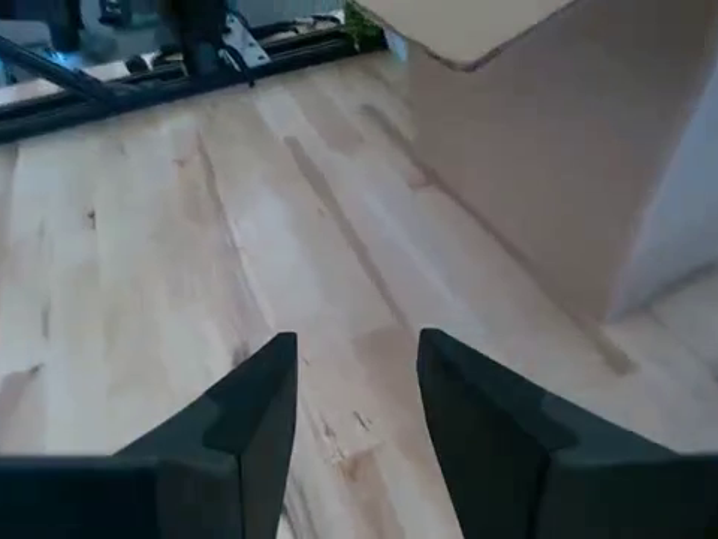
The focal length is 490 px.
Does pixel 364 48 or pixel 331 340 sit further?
pixel 364 48

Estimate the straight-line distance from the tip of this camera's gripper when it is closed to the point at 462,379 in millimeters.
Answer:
30

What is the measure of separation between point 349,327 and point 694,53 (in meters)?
0.257

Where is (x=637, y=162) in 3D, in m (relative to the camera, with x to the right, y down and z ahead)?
(0.148, -0.057, 0.270)

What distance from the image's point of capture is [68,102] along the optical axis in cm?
61.1

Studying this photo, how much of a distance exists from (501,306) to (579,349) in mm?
62

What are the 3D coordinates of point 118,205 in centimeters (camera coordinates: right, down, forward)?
(-25.2, -6.7, 49.0)

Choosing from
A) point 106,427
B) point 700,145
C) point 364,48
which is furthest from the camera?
point 364,48

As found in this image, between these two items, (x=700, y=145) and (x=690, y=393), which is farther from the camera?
(x=690, y=393)

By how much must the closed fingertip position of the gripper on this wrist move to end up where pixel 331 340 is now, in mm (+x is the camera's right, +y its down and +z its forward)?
(-23, 35, 258)

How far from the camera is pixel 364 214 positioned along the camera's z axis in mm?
468

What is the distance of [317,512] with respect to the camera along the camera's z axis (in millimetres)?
281

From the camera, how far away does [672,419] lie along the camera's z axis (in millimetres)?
322

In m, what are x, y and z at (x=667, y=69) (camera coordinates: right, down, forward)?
(0.138, -0.090, 0.228)

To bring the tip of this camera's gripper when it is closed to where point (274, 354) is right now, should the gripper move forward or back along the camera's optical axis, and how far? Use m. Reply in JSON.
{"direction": "back", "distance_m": 0.022}

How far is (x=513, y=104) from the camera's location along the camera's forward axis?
13.25 inches

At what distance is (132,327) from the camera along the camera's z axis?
14.86 inches

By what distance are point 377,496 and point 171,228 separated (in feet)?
1.028

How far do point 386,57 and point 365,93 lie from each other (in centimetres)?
11.2

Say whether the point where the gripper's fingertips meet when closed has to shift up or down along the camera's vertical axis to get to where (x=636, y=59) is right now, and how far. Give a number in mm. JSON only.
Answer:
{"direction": "up", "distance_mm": 118}

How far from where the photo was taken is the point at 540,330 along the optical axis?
0.371 m

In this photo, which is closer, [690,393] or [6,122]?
[690,393]

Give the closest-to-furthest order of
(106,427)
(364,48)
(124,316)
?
(106,427)
(124,316)
(364,48)

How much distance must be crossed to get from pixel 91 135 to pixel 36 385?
1.231ft

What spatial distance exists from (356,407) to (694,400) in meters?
0.220

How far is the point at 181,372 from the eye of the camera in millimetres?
348

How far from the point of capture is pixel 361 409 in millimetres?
328
